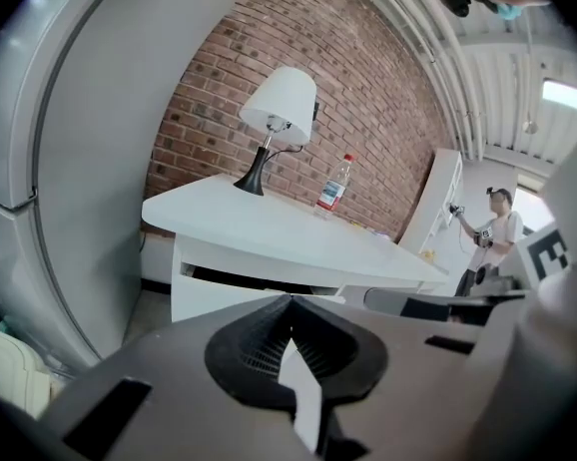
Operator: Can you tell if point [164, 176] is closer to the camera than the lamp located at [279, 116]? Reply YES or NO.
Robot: NO.
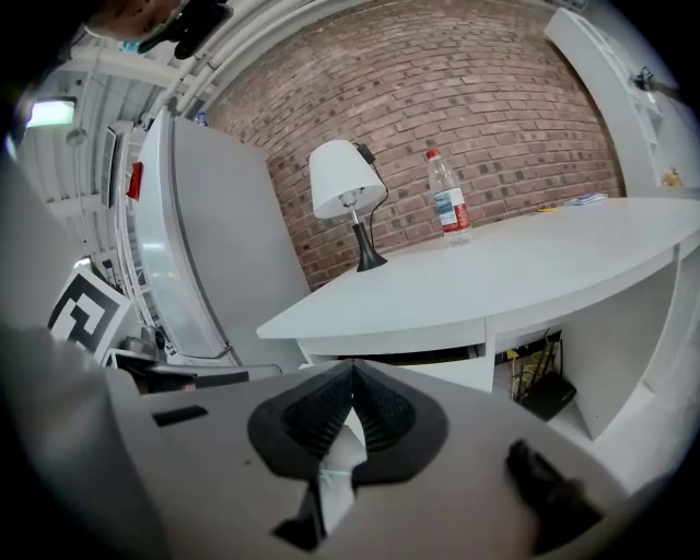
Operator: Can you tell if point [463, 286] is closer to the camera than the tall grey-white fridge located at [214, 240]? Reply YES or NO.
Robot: YES.
